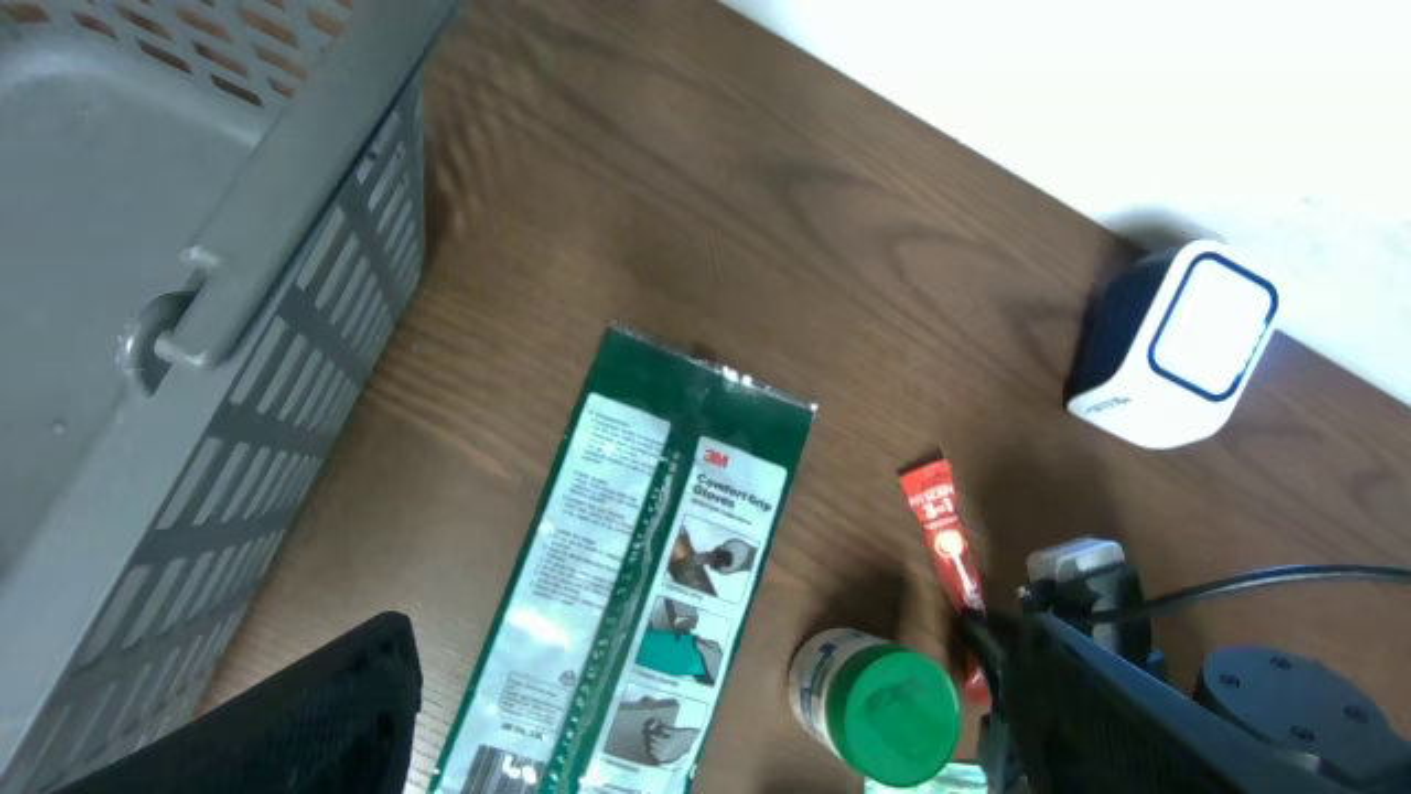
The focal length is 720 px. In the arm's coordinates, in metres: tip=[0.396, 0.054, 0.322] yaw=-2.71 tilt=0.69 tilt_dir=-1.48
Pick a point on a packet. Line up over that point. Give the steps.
Packet: pixel (640, 570)
Where the gripper would land: (551, 562)
Gap right in the image ≈ 0.049 m
Gap up in the image ≈ -0.004 m
Image right, in the arm's axes = (cos(yaw), sin(yaw)) = (cos(-2.71), sin(-2.71)) = (-0.908, -0.418)
Image up, in the arm's axes = (-sin(yaw), cos(yaw)) = (0.418, -0.908)
Move = gap right × image right + gap up × image up = 0.049 × (-0.908, -0.418) + (-0.004) × (0.418, -0.908) = (-0.046, -0.017) m
Target = tip + move = (0.396, 0.054) + (-0.046, -0.017) = (0.350, 0.037) m
Length of the move = √((-0.046)² + (-0.017)²) = 0.049 m
Lined up to begin with (within 0.02 m)? 0.049 ≥ 0.02, so no
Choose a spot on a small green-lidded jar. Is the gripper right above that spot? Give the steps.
Small green-lidded jar: pixel (874, 698)
Where the gripper would land: (551, 562)
Gap right in the image ≈ 0.157 m
Gap up in the image ≈ -0.063 m
Image right, in the arm's axes = (cos(yaw), sin(yaw)) = (cos(-2.71), sin(-2.71)) = (-0.908, -0.418)
Image up, in the arm's axes = (-sin(yaw), cos(yaw)) = (0.418, -0.908)
Move = gap right × image right + gap up × image up = 0.157 × (-0.908, -0.418) + (-0.063) × (0.418, -0.908) = (-0.169, -0.008) m
Target = tip + move = (0.396, 0.054) + (-0.169, -0.008) = (0.227, 0.046) m
Length of the move = √((-0.169)² + (-0.008)²) = 0.169 m
Lined up (within 0.02 m)? 0.169 ≥ 0.02, so no
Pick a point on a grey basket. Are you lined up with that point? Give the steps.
Grey basket: pixel (212, 230)
Where the gripper would land: (551, 562)
Gap right in the image ≈ -0.085 m
Gap up in the image ≈ 0.072 m
Image right, in the arm's axes = (cos(yaw), sin(yaw)) = (cos(-2.71), sin(-2.71)) = (-0.908, -0.418)
Image up, in the arm's axes = (-sin(yaw), cos(yaw)) = (0.418, -0.908)
Move = gap right × image right + gap up × image up = -0.085 × (-0.908, -0.418) + 0.072 × (0.418, -0.908) = (0.107, -0.030) m
Target = tip + move = (0.396, 0.054) + (0.107, -0.030) = (0.503, 0.024) m
Length of the move = √(0.107² + (-0.030)²) = 0.111 m
Lined up (within 0.02 m)? 0.111 ≥ 0.02, so no
